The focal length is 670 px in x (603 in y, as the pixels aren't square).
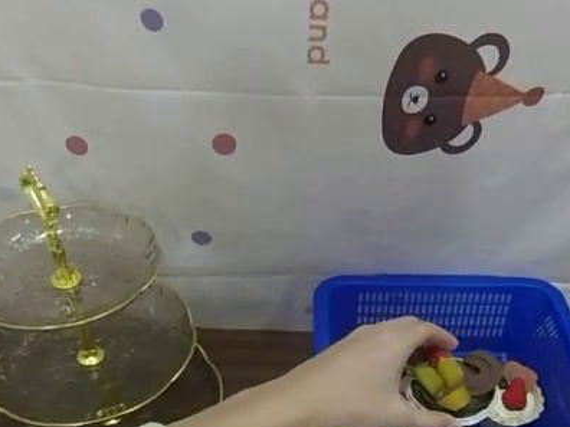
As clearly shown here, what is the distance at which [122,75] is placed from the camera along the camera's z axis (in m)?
0.519

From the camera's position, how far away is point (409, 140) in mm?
560

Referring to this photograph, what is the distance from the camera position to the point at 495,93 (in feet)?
1.728

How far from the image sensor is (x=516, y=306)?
0.716 meters

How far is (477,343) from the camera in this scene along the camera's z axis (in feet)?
2.398

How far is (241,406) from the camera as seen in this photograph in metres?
0.412

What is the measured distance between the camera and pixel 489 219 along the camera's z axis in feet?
2.099

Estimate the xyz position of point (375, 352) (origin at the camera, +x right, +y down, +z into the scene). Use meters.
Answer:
(0.063, 0.106, 0.446)

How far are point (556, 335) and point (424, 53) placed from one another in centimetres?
35.7

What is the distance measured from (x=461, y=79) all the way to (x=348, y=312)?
30.3 cm

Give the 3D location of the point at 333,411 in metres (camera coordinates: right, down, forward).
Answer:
(0.031, 0.141, 0.412)

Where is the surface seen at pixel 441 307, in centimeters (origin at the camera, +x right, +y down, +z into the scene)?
(17.7, 11.7, 73.3)

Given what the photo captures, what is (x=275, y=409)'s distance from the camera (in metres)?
0.410

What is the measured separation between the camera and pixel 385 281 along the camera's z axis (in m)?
0.705
